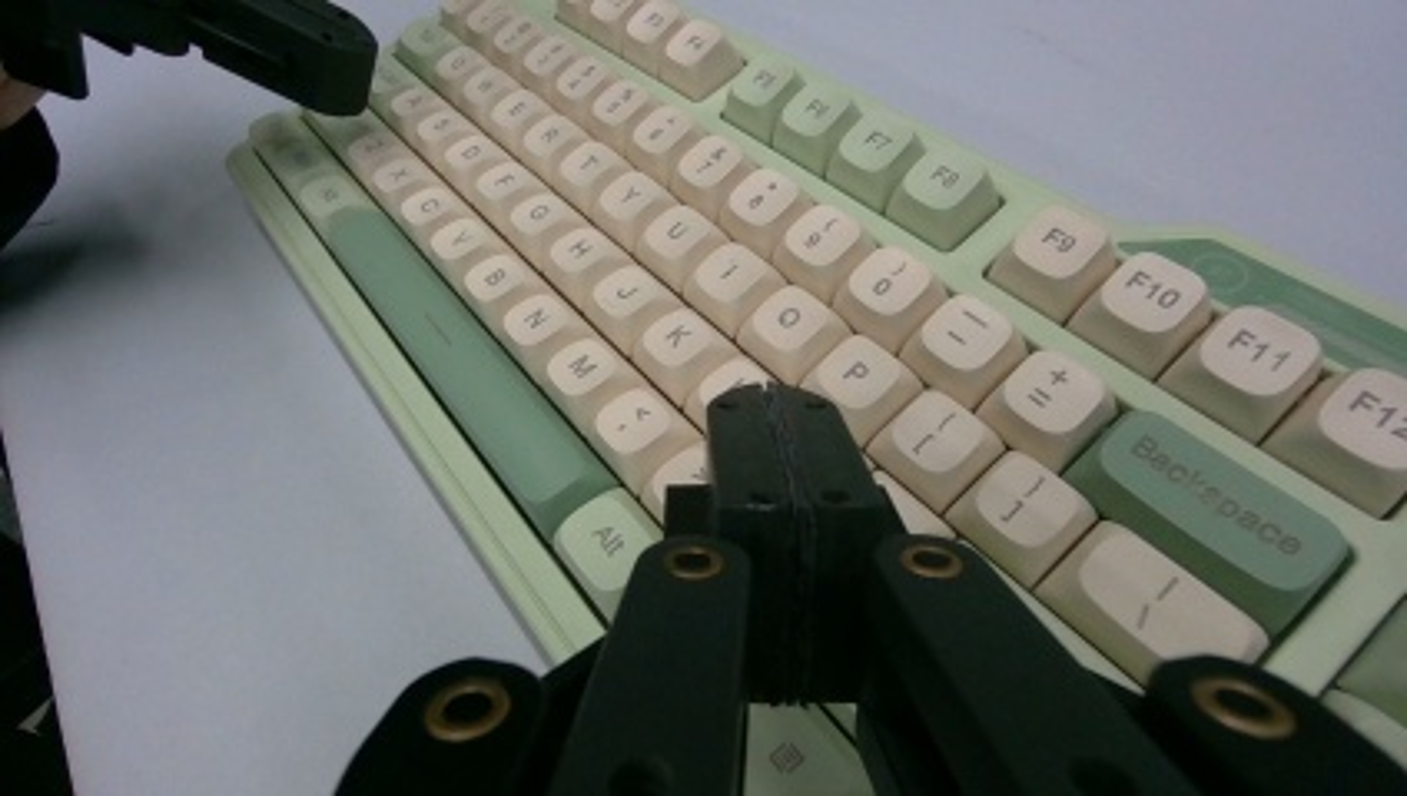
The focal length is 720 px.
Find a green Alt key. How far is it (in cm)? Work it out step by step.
Position in the image: (605, 542)
Edges: (576, 577), (642, 521)
Size in the image = √((642 − 576)² + (577 − 521)²) = 87 px
Real size ≈ 1.5 cm
Depth = focal length × real size ÷ size in the image = 720 × 1.5 ÷ 87 = 12.4 cm
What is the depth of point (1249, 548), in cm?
10.7
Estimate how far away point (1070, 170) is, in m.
0.20
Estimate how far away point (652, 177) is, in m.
0.18
